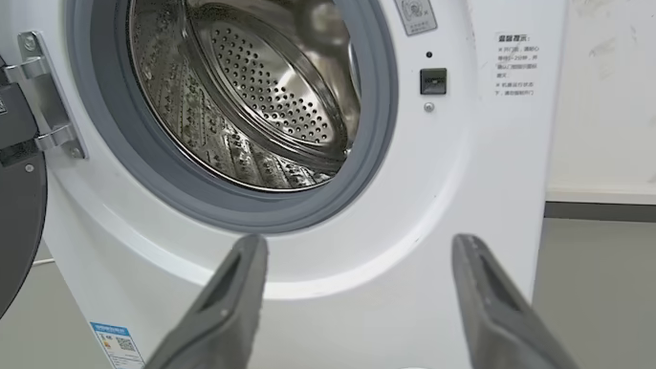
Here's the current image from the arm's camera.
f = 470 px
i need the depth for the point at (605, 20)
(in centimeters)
I'd say 84.9 centimeters.
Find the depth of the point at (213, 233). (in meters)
0.567 meters from the camera.
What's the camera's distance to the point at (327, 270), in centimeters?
The point at (327, 270) sits about 53.7 centimeters away.
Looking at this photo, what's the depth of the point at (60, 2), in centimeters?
48.5 centimeters or so.
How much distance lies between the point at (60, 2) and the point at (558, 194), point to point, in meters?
Around 0.940 meters, point to point.
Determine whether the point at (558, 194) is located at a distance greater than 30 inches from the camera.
Yes
